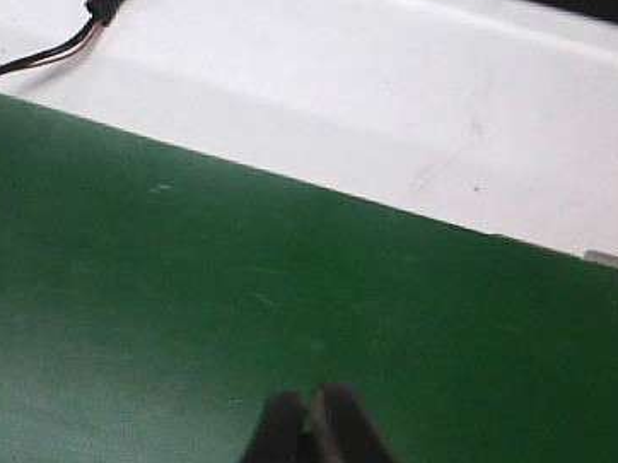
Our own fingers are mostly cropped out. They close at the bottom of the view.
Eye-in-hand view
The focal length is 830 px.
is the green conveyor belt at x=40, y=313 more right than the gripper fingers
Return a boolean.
False
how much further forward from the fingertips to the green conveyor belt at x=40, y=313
15.1 centimetres ahead.
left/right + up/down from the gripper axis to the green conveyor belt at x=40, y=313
Move 8.9 centimetres to the left and 5.2 centimetres down.
